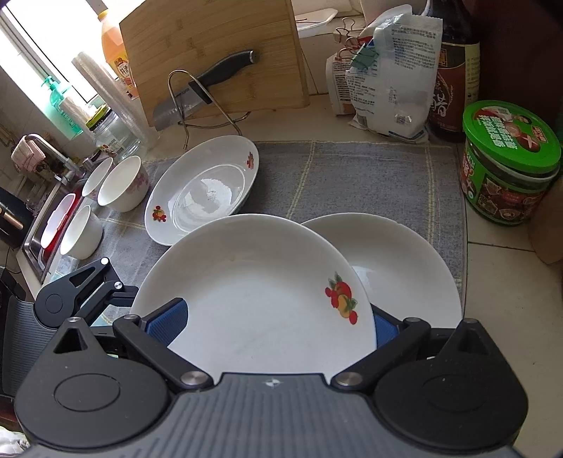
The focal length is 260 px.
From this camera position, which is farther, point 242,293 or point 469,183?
point 469,183

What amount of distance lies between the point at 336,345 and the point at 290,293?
0.042 metres

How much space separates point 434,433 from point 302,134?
35.4 cm

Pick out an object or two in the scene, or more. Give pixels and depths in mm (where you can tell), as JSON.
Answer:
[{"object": "dark sauce bottle", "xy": [454, 70], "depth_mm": 164}, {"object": "sink", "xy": [42, 255]}, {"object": "green-lidded jar", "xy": [510, 166]}, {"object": "knife", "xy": [201, 92], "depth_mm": 325}, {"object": "grey mat", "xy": [352, 176], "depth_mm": 266}, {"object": "cutting board", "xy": [211, 53], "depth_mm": 285}]

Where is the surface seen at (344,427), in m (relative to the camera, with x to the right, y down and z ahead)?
(0.014, 0.036, 0.041)

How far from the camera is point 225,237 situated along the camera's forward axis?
16.7cm

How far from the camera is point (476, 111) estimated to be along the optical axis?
0.160 m

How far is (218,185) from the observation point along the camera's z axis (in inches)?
13.35

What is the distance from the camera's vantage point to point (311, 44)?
0.978 feet

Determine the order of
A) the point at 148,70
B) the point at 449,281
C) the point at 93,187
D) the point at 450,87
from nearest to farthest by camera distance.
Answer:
the point at 449,281 < the point at 450,87 < the point at 148,70 < the point at 93,187

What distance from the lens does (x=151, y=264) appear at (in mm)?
324

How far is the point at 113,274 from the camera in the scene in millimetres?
193

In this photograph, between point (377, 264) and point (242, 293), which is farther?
point (377, 264)

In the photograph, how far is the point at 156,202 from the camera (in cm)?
35.0

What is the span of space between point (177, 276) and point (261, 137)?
0.266 metres

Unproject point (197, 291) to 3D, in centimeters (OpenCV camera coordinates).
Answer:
(-5.2, 3.4, 17.4)

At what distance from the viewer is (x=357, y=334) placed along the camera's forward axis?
0.112 m

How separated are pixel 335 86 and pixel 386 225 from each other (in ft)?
0.692
